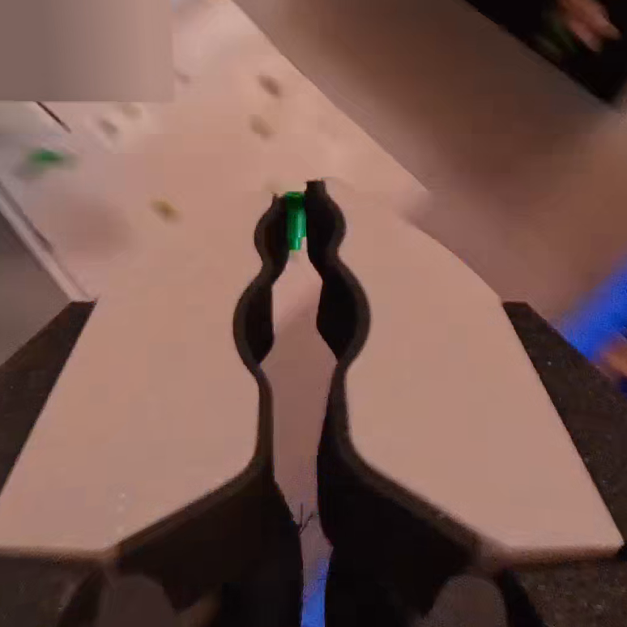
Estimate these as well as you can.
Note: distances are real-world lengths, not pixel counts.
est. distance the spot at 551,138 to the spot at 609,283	0.088 meters
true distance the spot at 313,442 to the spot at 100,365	0.217 meters
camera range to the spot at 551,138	0.356 meters
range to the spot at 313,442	0.294 meters
